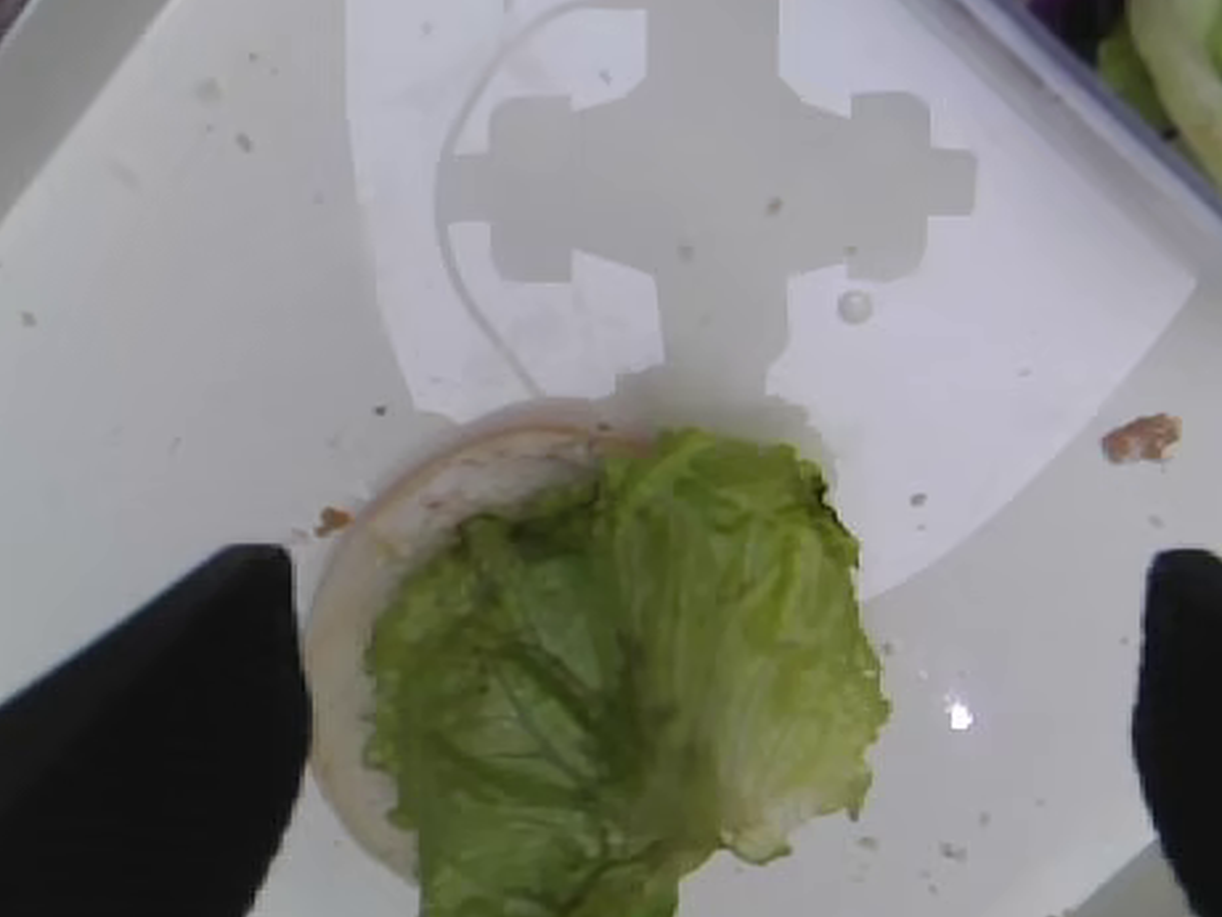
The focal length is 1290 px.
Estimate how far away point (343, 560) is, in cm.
22.6
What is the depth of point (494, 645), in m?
0.210
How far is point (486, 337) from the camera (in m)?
0.225
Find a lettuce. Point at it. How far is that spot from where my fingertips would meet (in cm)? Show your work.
Where the fingertips would meet: at (720, 649), depth ~ 11.9 cm
Lettuce: at (629, 674), depth ~ 20.5 cm
Ahead = object depth - fingertip depth = 20.5 - 11.9 = 8.6 cm
Right of the fingertips ~ -1.5 cm
Down from the fingertips ~ 2.8 cm
Straight-line distance = sqrt(ahead**2 + right**2 + down**2) = sqrt(8.6**2 + (-1.5)**2 + 2.8**2) = 9.2 cm
